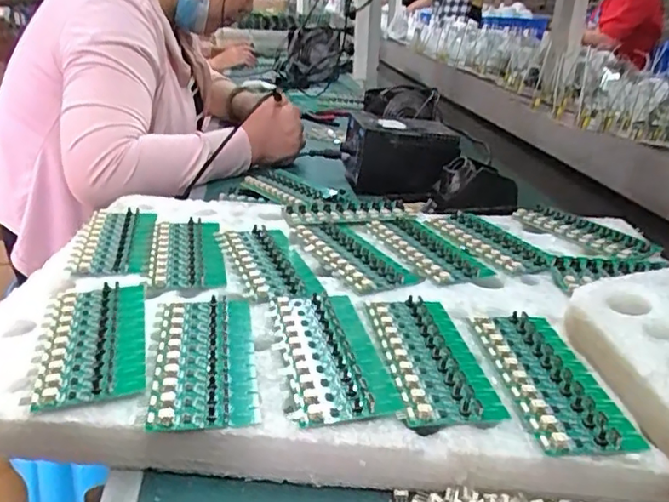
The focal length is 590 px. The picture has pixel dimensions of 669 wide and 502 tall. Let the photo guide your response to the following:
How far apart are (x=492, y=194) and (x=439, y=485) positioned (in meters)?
0.46

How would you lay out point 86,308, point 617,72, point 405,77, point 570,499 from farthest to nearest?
point 405,77
point 617,72
point 86,308
point 570,499

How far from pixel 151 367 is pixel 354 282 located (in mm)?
186

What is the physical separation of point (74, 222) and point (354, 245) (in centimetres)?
52.5

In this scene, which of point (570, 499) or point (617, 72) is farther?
point (617, 72)

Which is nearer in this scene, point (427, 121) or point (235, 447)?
point (235, 447)

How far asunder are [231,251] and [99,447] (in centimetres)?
22.9

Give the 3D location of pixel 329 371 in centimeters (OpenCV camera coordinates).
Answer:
(-0.3, 7.7, 37.3)

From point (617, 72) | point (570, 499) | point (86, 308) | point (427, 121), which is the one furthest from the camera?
point (617, 72)

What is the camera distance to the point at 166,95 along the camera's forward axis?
929 millimetres

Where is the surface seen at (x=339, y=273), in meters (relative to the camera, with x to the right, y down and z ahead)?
(0.004, 0.019, 0.503)

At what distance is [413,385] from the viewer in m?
0.36

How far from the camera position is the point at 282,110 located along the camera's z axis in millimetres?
895

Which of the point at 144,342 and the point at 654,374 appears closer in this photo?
the point at 654,374

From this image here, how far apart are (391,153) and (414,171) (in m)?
0.04

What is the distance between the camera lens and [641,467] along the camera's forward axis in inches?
12.55

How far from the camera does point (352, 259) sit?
21.02 inches

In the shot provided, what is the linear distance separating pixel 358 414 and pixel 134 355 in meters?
0.15

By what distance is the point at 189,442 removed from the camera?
328 millimetres

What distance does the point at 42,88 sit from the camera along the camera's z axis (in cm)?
83.9

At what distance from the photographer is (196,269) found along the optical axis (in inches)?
19.49

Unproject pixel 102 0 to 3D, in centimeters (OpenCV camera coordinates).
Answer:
(-31.2, -33.7, 78.7)

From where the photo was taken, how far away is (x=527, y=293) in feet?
1.61
